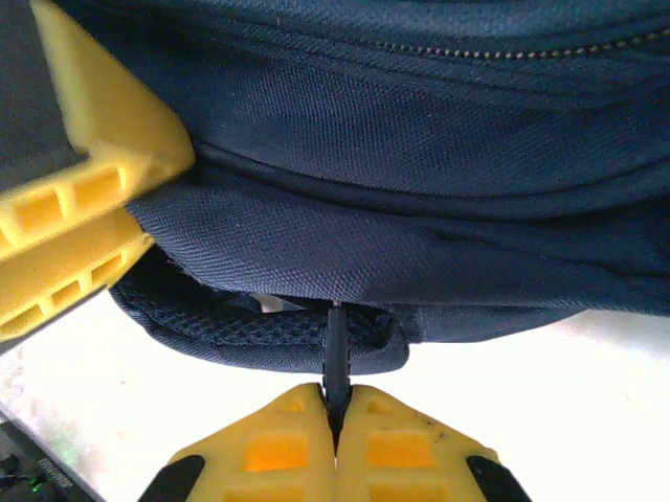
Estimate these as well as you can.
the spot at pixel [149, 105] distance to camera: 0.09 m
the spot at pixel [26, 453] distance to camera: 0.34 m
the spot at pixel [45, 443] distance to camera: 0.34 m
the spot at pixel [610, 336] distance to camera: 0.12 m
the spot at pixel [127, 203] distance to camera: 0.10 m
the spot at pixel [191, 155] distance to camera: 0.10 m
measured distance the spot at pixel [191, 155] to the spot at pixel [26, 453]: 0.38 m
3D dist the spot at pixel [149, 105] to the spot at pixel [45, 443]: 0.37 m
